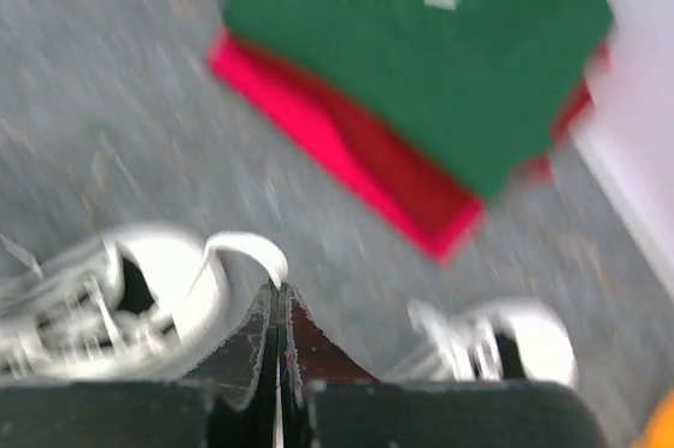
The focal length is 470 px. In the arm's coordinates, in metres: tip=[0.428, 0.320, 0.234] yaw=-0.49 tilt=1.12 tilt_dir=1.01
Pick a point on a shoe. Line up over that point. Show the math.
Shoe: pixel (507, 339)
Spot straight below the gripper: (244, 330)
Offset right in the picture ~ 0.185 m
Offset up in the picture ~ -0.009 m
Picture right, in the arm's axes = (cos(yaw), sin(yaw)) = (cos(-0.49), sin(-0.49)) = (0.882, -0.471)
Picture up, in the arm's axes = (-sin(yaw), cos(yaw)) = (0.471, 0.882)
Move = offset right * picture right + offset up * picture up = 0.185 * (0.882, -0.471) + (-0.009) * (0.471, 0.882) = (0.159, -0.095) m
New position = tip + move = (0.428, 0.320) + (0.159, -0.095) = (0.587, 0.225) m
Distance to move = sqrt(0.159**2 + (-0.095)**2) = 0.185 m
Already lined up (within 0.02 m)? 0.185 >= 0.02, so no
